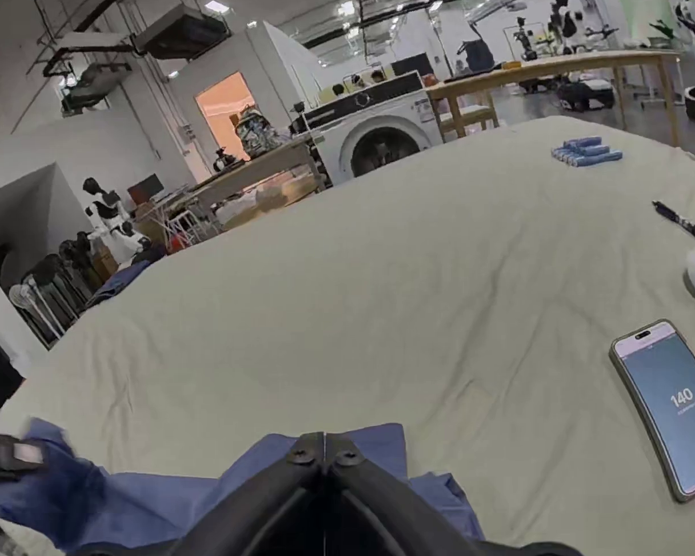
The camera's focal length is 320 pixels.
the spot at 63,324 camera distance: 3680 mm.
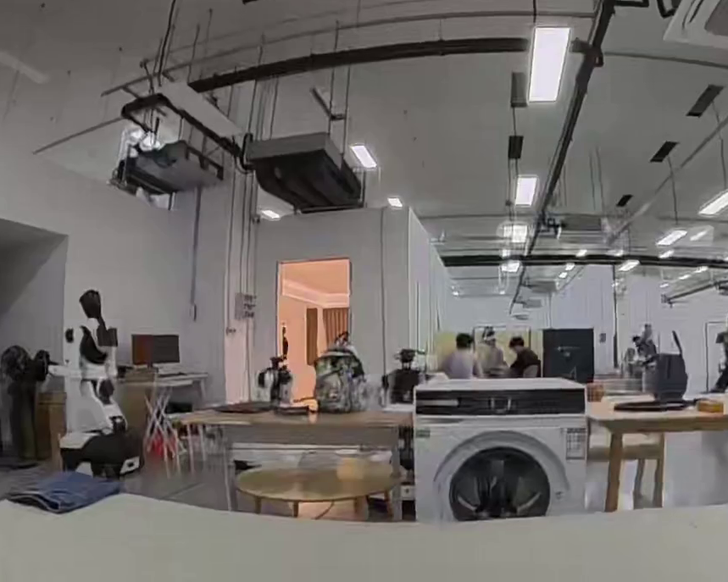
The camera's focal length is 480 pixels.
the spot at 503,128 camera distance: 8585 mm.
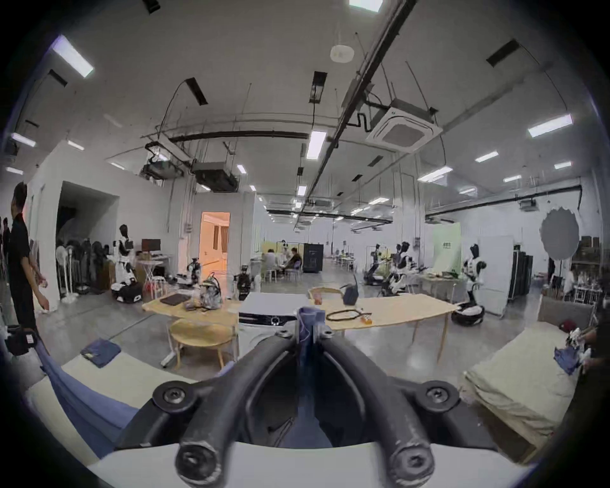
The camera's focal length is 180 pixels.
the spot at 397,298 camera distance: 2167 mm.
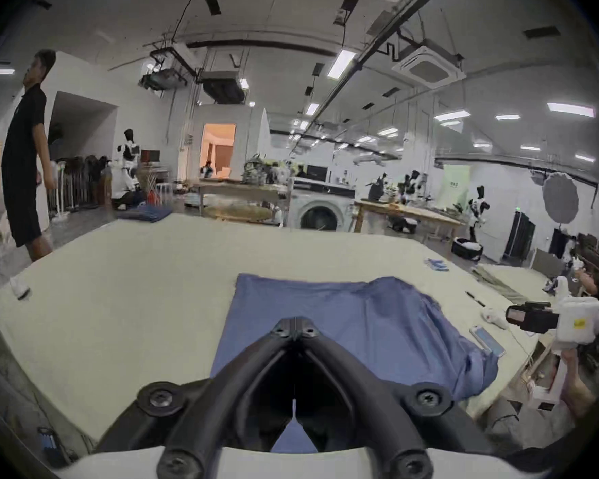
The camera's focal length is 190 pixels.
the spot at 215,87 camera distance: 3953 mm.
